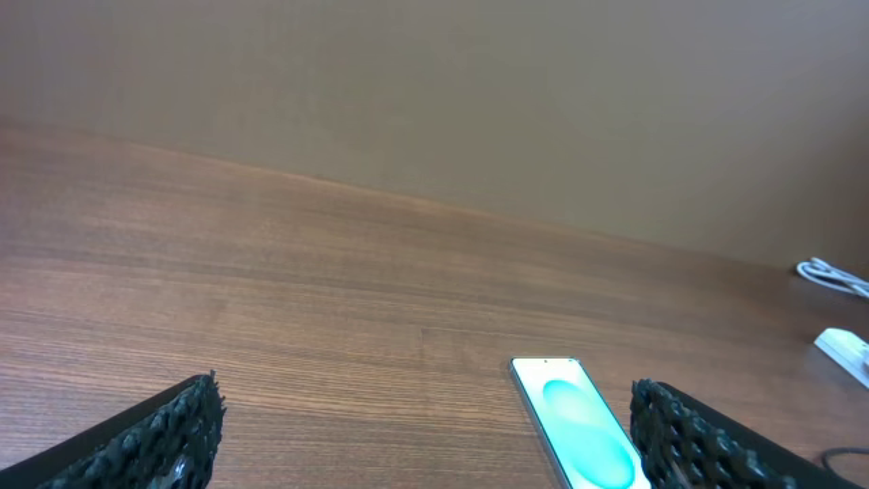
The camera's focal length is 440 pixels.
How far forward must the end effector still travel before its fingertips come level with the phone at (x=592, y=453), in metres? 0.146
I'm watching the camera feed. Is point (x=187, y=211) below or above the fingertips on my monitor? above
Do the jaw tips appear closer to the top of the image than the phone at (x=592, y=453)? yes
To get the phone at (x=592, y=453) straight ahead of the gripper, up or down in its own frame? down
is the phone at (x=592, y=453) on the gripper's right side yes
